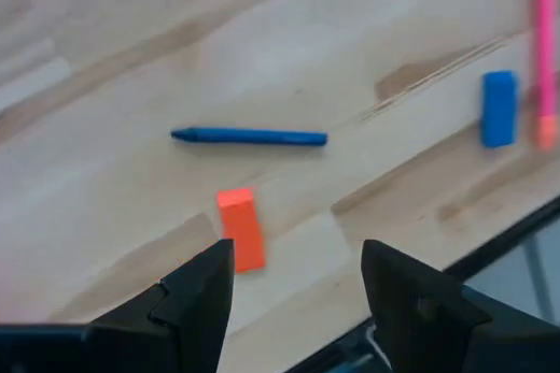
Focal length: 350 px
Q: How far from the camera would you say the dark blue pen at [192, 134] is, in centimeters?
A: Looks like 19 cm.
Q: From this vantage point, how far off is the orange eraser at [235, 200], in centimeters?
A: The camera is 21 cm from the orange eraser at [235, 200].
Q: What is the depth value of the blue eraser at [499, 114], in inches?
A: 9 in from the camera.
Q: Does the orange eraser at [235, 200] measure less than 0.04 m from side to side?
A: yes
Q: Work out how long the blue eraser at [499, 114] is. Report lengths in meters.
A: It comes to about 0.05 m.
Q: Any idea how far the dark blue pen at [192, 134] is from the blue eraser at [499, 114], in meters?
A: Around 0.21 m.
